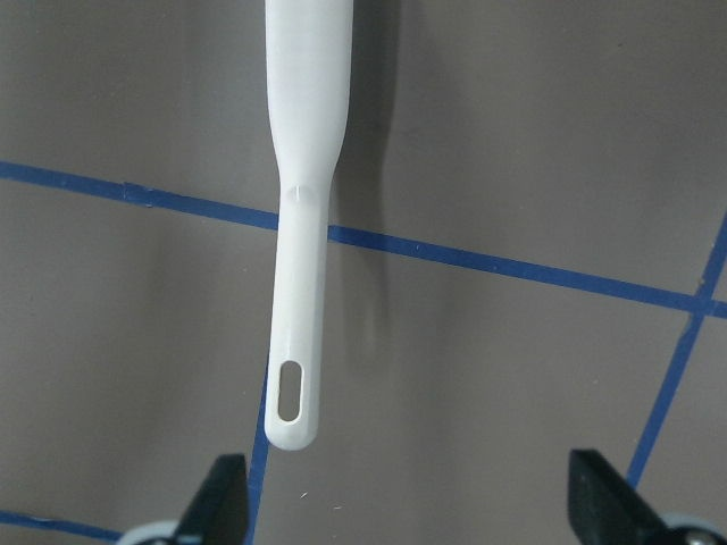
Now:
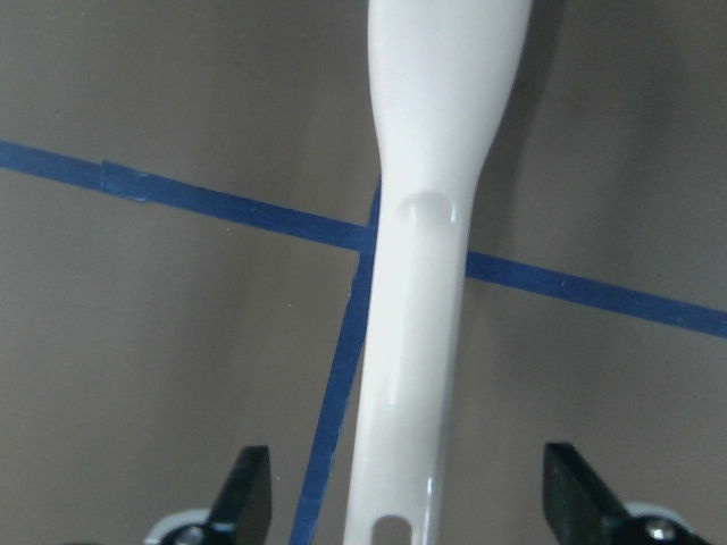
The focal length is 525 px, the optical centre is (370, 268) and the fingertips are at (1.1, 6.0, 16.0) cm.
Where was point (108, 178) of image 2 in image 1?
[128, 193]
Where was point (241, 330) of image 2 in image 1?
[214, 293]
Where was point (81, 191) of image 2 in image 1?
[112, 202]
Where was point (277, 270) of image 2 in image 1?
[235, 249]
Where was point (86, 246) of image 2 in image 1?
[115, 239]
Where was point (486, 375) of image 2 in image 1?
[377, 312]
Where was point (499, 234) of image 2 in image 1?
[374, 218]
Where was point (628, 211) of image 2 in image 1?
[451, 199]
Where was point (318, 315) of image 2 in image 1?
[262, 278]
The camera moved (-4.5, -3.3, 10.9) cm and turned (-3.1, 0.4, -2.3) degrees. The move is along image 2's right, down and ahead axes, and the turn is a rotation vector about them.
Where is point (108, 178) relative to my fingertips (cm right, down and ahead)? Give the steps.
Match in image 1: (128, 193)
Lens distortion: small, but there's too little parallax to triangulate reliably
Depth by eye ≈ 18.8 cm
Right of the camera = (x − centre x) × depth ÷ focal length = (108 − 370) × 18.8 ÷ 525 = -9.4 cm
Down from the camera = (y − centre y) × depth ÷ focal length = (178 − 268) × 18.8 ÷ 525 = -3.2 cm
Offset = (right, down, depth) − fingertips = (-9.4, -3.2, 18.8) − (1.1, 6.0, 16.0) = (-10.5, -9.2, 2.8) cm
Would the fingertips close on that exact spot? no
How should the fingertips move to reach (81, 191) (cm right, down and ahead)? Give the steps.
Match in image 1: (112, 202)
Lens distortion: small
Without the rotation = (112, 202) rotated by (3.1, -0.4, 2.3) degrees = (109, 162)
Disparity in y = 162 − 191 = -29 px
Pixels from centre = 162 − 268 = -106 px
Depth = (focal length × move down − pixels from centre × move ahead) ÷ disparity = (525 × (-3.3) − (-106) × 10.9) ÷ (-29) = (-1732.5 − (-1155.4)) ÷ (-29) = -577.1 ÷ (-29) = 19.9 cm
Right of the camera = (x − centre x) × depth ÷ focal length = (81 − 370) × 19.9 ÷ 525 = -11.0 cm
Down from the camera = (y − centre y) × depth ÷ focal length = (191 − 268) × 19.9 ÷ 525 = -2.9 cm
Offset = (right, down, depth) − fingertips = (-11.0, -2.9, 19.9) − (1.1, 6.0, 16.0) = (-12.1, -8.9, 3.9) cm
Would the fingertips close on that exact spot? no
